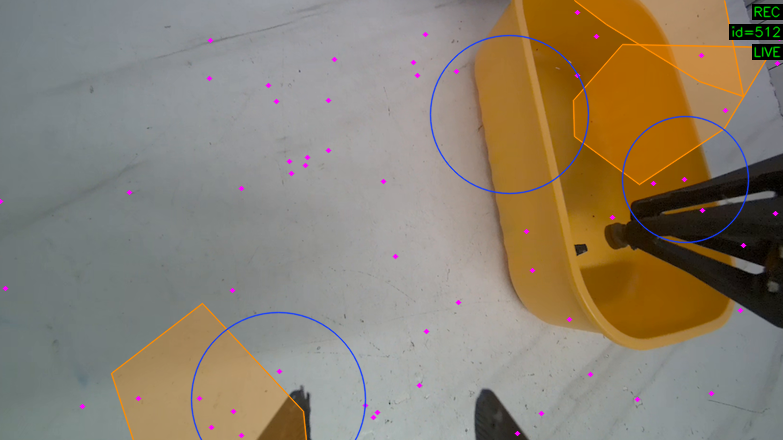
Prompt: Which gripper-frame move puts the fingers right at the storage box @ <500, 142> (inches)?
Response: 3.2 inches to the right, 1.3 inches up and 6.2 inches forward.

